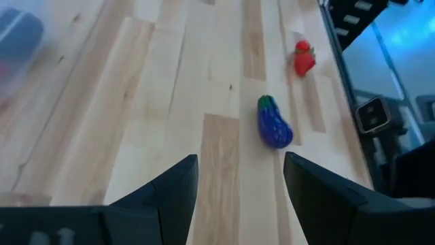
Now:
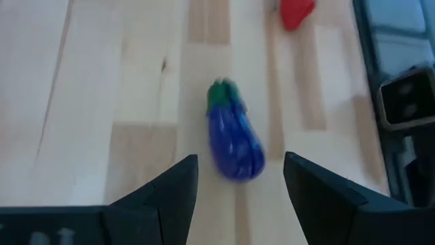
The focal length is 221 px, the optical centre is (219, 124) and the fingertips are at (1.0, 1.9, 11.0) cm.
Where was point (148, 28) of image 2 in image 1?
[221, 67]
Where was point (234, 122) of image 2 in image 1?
[275, 115]
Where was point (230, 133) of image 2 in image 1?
[273, 120]
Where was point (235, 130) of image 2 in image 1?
[276, 119]
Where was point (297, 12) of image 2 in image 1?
[304, 66]
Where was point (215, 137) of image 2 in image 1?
[263, 123]
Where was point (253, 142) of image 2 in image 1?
[287, 125]
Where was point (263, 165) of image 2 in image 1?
[291, 139]
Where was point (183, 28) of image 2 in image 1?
[240, 69]
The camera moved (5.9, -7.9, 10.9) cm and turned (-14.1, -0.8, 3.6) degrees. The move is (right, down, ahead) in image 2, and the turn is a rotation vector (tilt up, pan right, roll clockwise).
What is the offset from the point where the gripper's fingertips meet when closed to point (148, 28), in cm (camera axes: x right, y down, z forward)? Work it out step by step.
Match in image 1: (221, 67)
Lens distortion: small
Corrected for the turn = (221, 67) rotated by (14.1, 0.8, -3.6) degrees = (219, 4)
Parallax in x = 219 - 148 = 71 px
Pixels from centre = 219 - 219 = 0 px
Depth = (focal length * move right - pixels from centre * move ahead) / parallax = (221 * 5.9 - 0 * 10.9) / 71 = (1303.9 - 0) / 71 = 1303.9 / 71 = 18.4 cm
Right of the camera = (x - centre x) * depth / focal length = (148 - 219) * 18.4 / 221 = -5.9 cm
Down from the camera = (y - centre y) * depth / focal length = (28 - 124) * 18.4 / 221 = -8.0 cm
From the fingertips = (right, down, depth) - fingertips = (-5.9, -8.0, 18.4) - (1.0, 1.9, 11.0) = (-6.9, -9.9, 7.4) cm
Would closing now pinch that exact spot? no
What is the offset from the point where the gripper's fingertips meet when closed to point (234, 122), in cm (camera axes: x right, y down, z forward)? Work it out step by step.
Match in image 1: (275, 115)
Lens distortion: small
Corrected for the turn = (275, 115) rotated by (14.1, 0.8, -3.6) degrees = (278, 55)
Parallax in y = 55 - 122 = -67 px
Pixels from centre = 55 - 124 = -69 px
Depth = (focal length * move down - pixels from centre * move ahead) / parallax = (221 * (-7.9) - (-69) * 10.9) / (-67) = (-1745.9 - (-752.1)) / (-67) = -993.8 / (-67) = 14.8 cm
Right of the camera = (x - centre x) * depth / focal length = (234 - 219) * 14.8 / 221 = 1.0 cm
Down from the camera = (y - centre y) * depth / focal length = (122 - 124) * 14.8 / 221 = -0.1 cm
From the fingertips = (right, down, depth) - fingertips = (1.0, -0.1, 14.8) - (1.0, 1.9, 11.0) = (0.0, -2.0, 3.8) cm
Would closing now pinch that exact spot? no
